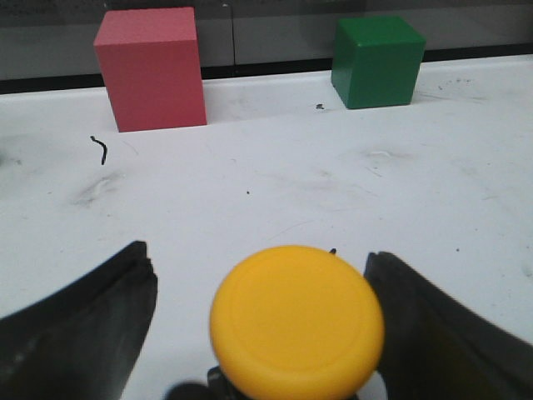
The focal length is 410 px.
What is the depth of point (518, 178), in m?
0.242
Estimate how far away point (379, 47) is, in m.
0.272
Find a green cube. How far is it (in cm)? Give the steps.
Position in the image: (378, 49)
Endpoints: (378, 17), (378, 106)
Apparent size = 106 - 17 = 89 px
Physical size ~ 6.5 cm
Distance from the camera = focal length * physical size / apparent size = 410 * 6.5 / 89 = 29.9 cm
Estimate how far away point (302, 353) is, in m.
0.080
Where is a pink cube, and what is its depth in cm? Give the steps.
Position in the image: (146, 47)
Endpoints: (103, 73), (199, 63)
Apparent size = sqrt((199 - 103)**2 + (73 - 63)**2) = 97 px
Physical size ~ 5.8 cm
Distance from the camera = focal length * physical size / apparent size = 410 * 5.8 / 97 = 24.5 cm
